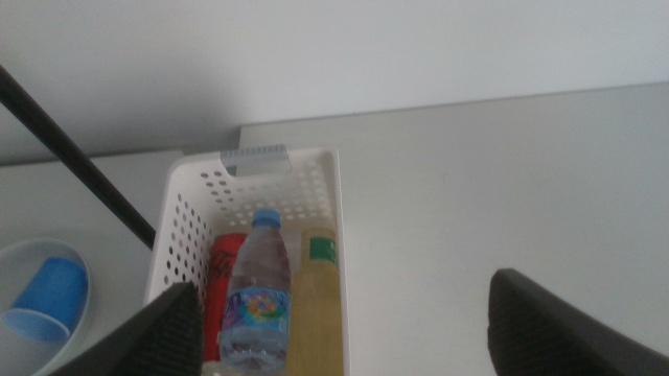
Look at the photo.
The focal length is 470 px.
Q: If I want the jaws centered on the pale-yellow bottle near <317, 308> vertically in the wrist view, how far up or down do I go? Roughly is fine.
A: 8 in down
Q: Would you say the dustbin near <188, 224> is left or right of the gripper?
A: left
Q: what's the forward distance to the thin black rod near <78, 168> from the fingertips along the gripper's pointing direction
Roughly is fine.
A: 11 in
